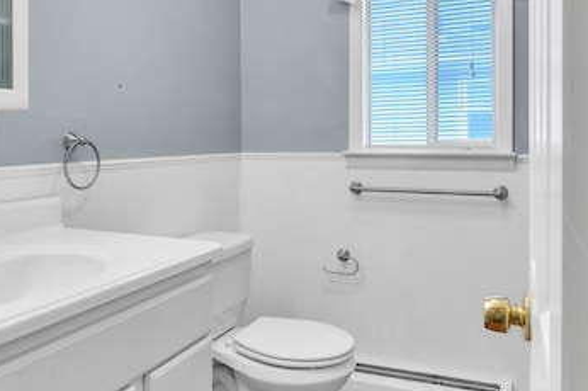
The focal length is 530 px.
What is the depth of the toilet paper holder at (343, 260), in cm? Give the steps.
Edges: (322, 266), (359, 266)
True size ≈ 17.5 cm
Size in pixels = 359 - 322 = 37 px
Depth = focal length × true size / size in pixels = 530 × 17.5 / 37 = 250.7 cm
